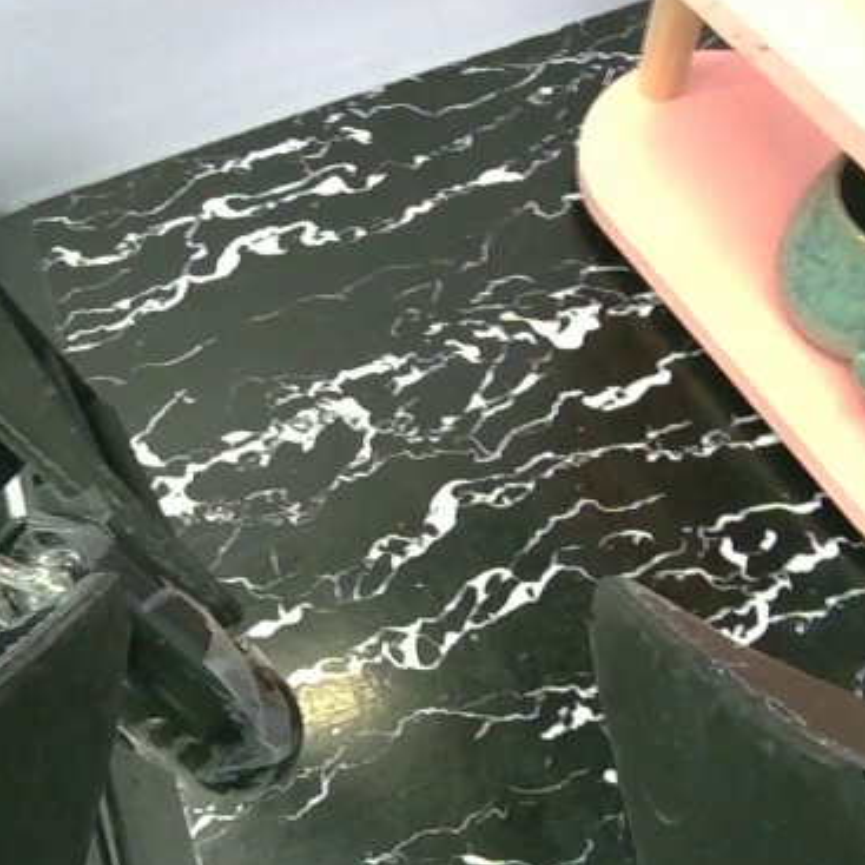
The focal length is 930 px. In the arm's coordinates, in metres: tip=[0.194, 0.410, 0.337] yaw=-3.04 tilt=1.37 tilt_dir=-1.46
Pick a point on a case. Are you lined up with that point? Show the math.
Case: pixel (208, 694)
Going straight down, the gripper lands at: (422, 843)
Gap right in the image ≈ -0.025 m
Gap up in the image ≈ -0.012 m, ignoring height (the point only appears above the landing spot because of the viewpoint)
Image right, in the arm's axes = (cos(yaw), sin(yaw)) = (cos(-3.04), sin(-3.04)) = (-0.995, -0.101)
Image up, in the arm's axes = (-sin(yaw), cos(yaw)) = (0.101, -0.995)
Move = gap right · image right + gap up · image up = -0.025 · (-0.995, -0.101) + (-0.012) · (0.101, -0.995) = (0.024, 0.014) m
Target = tip + move = (0.194, 0.410) + (0.024, 0.014) = (0.218, 0.424) m
Length of the move = √(0.024² + 0.014²) = 0.028 m
Lined up (within 0.02 m)? 0.028 ≥ 0.02, so no
